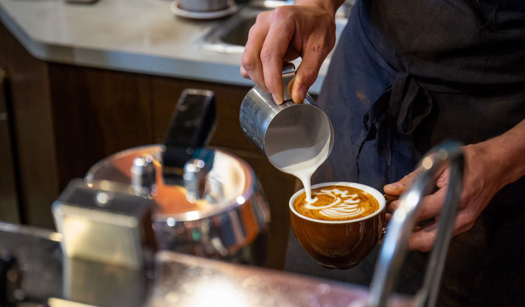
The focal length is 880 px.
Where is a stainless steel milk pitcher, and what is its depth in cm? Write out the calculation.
Position in the image: (285, 124)
Edge pixels: (243, 99), (331, 150)
Apparent span = sqrt((331 - 243)**2 + (150 - 99)**2) = 102 px
True span ~ 10.2 cm
Distance = focal length * true span / apparent span = 880 * 10.2 / 102 = 88.0 cm
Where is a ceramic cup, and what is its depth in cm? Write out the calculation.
Position in the image: (339, 233)
Edge pixels: (297, 239), (384, 225)
Apparent span = sqrt((384 - 297)**2 + (239 - 225)**2) = 88 px
True span ~ 8.4 cm
Distance = focal length * true span / apparent span = 880 * 8.4 / 88 = 84.0 cm
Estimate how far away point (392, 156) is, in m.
1.009
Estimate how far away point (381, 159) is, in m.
1.017
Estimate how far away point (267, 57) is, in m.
0.868
